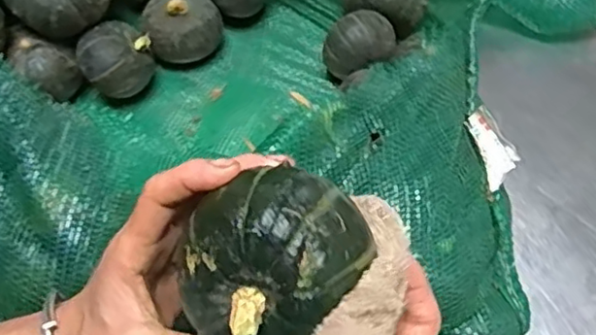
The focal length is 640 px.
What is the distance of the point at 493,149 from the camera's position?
0.570 meters

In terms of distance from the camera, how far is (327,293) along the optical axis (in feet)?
0.881

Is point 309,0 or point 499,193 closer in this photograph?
point 499,193

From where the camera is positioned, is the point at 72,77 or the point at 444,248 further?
the point at 72,77

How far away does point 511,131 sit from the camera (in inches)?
27.17

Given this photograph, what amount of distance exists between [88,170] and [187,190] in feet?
0.913

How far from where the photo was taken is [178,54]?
0.699 metres

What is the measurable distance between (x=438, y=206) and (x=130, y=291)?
0.282 metres

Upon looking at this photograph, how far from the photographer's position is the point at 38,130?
547mm

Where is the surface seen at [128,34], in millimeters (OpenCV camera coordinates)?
(-175, -138, 667)

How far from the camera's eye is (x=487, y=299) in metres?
0.524

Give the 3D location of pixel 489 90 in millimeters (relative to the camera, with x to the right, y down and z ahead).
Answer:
(215, -86, 701)

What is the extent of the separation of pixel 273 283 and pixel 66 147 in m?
0.343

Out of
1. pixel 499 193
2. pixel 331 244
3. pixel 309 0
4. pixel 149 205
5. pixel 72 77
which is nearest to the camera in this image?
pixel 331 244

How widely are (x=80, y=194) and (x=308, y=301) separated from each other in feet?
1.055

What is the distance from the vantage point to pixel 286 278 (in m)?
0.268

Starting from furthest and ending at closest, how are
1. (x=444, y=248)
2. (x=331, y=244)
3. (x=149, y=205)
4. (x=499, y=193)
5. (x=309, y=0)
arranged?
(x=309, y=0), (x=499, y=193), (x=444, y=248), (x=149, y=205), (x=331, y=244)

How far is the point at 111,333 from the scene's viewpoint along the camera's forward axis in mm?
315

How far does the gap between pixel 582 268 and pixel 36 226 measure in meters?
0.516

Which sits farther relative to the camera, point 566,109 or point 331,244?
point 566,109

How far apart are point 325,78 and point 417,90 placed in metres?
0.188

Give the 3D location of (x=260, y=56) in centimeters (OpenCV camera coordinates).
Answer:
(-4.3, -12.7, 73.2)

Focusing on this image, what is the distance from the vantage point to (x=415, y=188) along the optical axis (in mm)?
519
